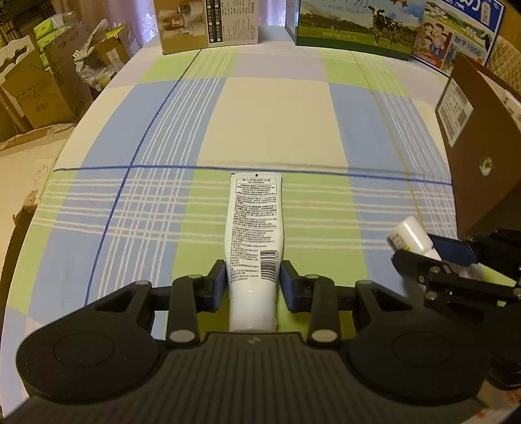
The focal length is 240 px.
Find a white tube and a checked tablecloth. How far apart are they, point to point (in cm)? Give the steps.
White tube: at (254, 222), depth ≈ 17.7 cm
Checked tablecloth: at (273, 114), depth ≈ 26.7 cm
Difference in the image plane ≈ 12.0 cm
Depth difference = 26.7 − 17.7 = 9.0 cm
Distance = √(difference in the image plane² + depth difference²) = √(12.0² + 9.0²) = 15.0 cm
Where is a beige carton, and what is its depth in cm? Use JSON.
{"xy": [208, 23], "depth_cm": 33.3}
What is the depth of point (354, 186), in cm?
21.3
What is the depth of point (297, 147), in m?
0.237
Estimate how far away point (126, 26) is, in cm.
65.6
